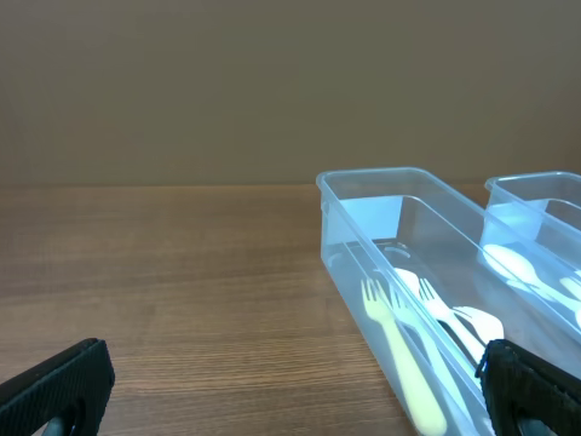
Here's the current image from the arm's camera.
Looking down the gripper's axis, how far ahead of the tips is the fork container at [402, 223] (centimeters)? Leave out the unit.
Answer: 35
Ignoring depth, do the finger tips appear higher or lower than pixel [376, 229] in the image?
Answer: lower
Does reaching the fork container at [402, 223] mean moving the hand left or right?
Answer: right
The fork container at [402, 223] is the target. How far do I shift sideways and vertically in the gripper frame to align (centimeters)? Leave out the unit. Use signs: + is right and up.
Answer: [12, -14]
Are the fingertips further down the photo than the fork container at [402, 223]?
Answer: yes
